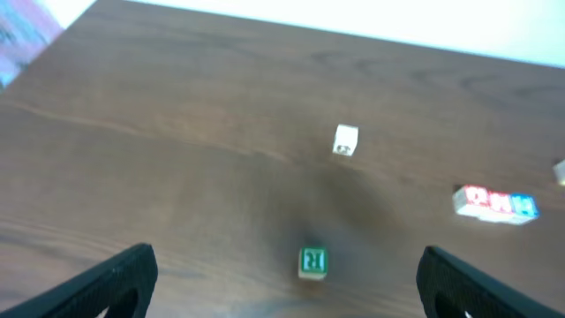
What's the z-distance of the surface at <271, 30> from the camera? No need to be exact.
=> 0.61 m
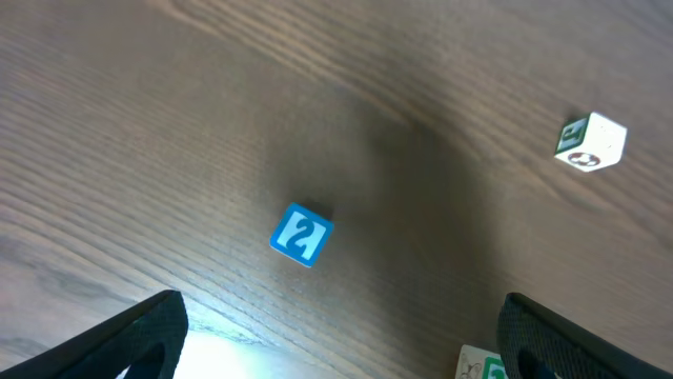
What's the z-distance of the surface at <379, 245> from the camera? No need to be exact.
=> 0.24 m
